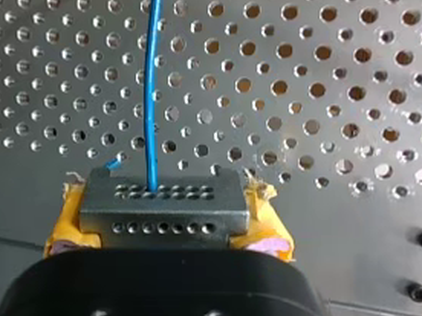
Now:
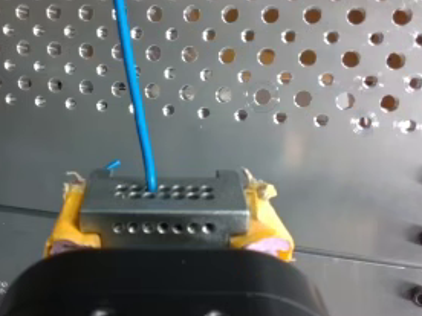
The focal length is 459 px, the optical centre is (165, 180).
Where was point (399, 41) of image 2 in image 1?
[394, 117]
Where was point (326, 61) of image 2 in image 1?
[328, 130]
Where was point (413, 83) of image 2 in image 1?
[405, 153]
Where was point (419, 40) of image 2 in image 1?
[412, 116]
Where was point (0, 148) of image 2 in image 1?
[23, 190]
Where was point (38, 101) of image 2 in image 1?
[62, 149]
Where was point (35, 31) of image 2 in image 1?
[62, 86]
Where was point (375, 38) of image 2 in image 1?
[372, 112]
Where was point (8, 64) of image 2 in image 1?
[34, 114]
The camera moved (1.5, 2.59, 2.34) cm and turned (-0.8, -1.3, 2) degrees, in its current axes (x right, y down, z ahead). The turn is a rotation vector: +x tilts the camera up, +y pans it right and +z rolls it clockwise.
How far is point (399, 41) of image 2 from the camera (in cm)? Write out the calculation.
Same point in image 1: (394, 117)
Lens distortion: small
Corrected for the turn = (394, 117) rotated by (0.8, 1.3, -2) degrees = (405, 101)
Shift in y = 101 − 41 = 60 px
Pixels from centre = 101 − 180 = -79 px
Depth = (focal length × move down − pixels from centre × move ahead) / shift = (459 × 2.59 − (-79) × 2.34) / 60 = (1188.81 − (-184.86)) / 60 = 1373.67 / 60 = 22.9 cm
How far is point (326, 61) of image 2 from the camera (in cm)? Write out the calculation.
Same point in image 1: (328, 130)
Lens distortion: small
Corrected for the turn = (328, 130) rotated by (0.8, 1.3, -2) degrees = (338, 117)
Shift in y = 117 − 61 = 56 px
Pixels from centre = 117 − 180 = -63 px
Depth = (focal length × move down − pixels from centre × move ahead) / shift = (459 × 2.59 − (-63) × 2.34) / 56 = (1188.81 − (-147.42)) / 56 = 1336.23 / 56 = 23.9 cm
